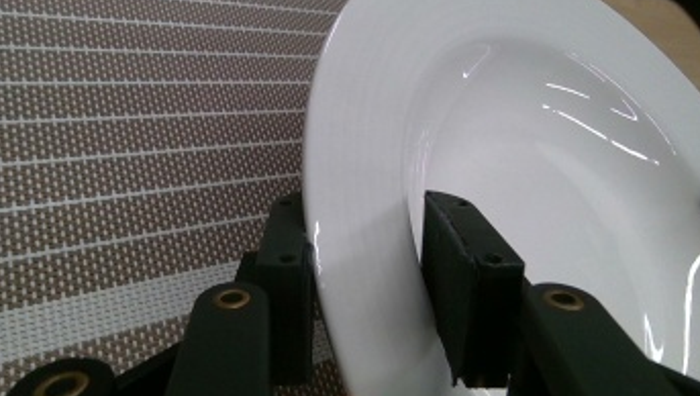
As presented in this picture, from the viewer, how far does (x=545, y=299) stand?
0.226ft

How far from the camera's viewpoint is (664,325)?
6.59 inches

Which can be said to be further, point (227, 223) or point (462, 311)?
point (227, 223)

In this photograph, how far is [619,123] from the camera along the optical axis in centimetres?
18.2

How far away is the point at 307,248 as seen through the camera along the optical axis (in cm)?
7.9

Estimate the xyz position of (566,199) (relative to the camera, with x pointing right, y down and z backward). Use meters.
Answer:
(0.082, 0.000, -0.171)

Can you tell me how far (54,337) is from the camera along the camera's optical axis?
0.319ft

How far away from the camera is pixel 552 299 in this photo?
7.0cm

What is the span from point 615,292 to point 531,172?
0.054m

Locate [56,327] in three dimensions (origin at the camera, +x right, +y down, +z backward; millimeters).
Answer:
(-68, 30, -98)

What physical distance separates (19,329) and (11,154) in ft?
0.149

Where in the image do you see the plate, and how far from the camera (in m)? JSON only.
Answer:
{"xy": [511, 92], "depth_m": 0.166}

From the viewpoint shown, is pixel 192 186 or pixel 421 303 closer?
pixel 421 303

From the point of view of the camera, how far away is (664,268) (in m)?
0.173

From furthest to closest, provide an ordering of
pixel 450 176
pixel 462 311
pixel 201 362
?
pixel 450 176 > pixel 462 311 > pixel 201 362

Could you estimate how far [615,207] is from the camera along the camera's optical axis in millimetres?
178

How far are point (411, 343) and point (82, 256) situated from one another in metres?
0.083

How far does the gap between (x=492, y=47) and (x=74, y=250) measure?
0.462 ft
